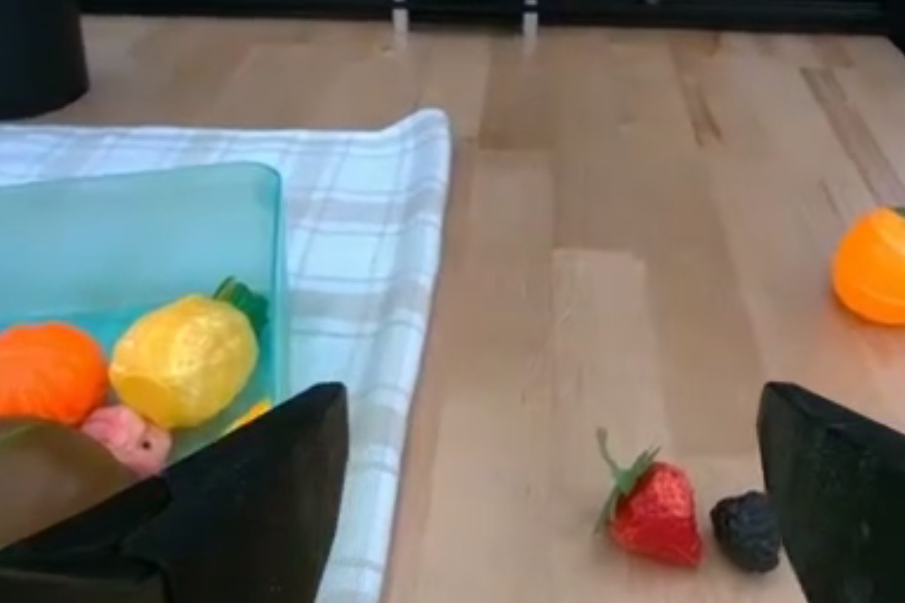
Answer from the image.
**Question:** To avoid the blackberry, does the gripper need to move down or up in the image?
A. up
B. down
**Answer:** A

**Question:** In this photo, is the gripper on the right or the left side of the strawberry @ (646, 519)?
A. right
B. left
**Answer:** B

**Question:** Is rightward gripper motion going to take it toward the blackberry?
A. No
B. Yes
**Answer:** B

